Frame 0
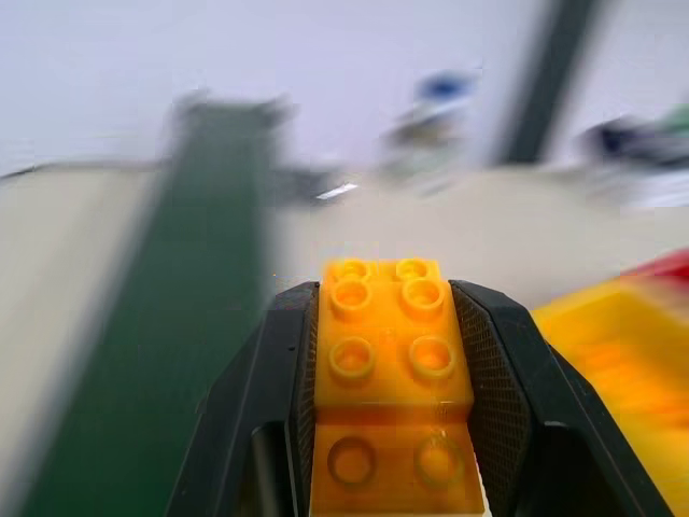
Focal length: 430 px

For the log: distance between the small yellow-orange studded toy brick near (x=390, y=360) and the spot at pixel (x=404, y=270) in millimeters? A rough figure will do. 28
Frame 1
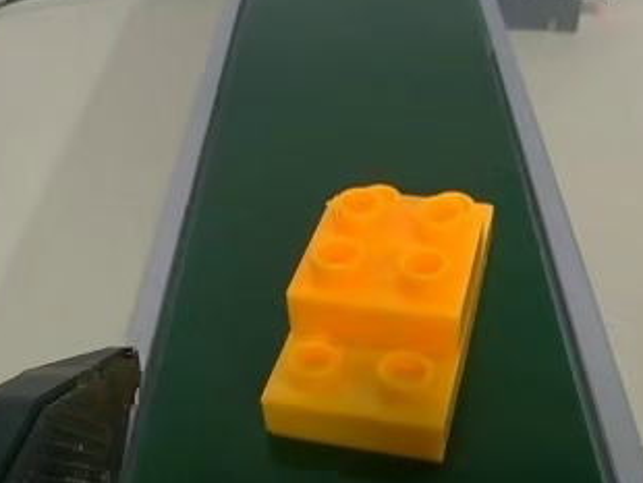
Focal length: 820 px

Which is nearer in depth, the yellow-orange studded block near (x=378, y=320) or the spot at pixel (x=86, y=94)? yellow-orange studded block near (x=378, y=320)
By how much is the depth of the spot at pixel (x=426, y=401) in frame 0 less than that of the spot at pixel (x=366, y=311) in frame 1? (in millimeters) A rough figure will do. 51
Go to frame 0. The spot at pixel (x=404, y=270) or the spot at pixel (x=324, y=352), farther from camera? spot at pixel (x=404, y=270)
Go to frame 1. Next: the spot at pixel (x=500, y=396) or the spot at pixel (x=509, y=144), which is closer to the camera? spot at pixel (x=500, y=396)
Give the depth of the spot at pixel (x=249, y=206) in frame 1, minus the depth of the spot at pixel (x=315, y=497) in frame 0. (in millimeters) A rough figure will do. 112
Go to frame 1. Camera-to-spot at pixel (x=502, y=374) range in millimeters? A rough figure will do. 142
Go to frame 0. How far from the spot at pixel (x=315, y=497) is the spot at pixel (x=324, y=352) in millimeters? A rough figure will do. 25
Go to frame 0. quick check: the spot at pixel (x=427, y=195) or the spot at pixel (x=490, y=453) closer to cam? spot at pixel (x=490, y=453)
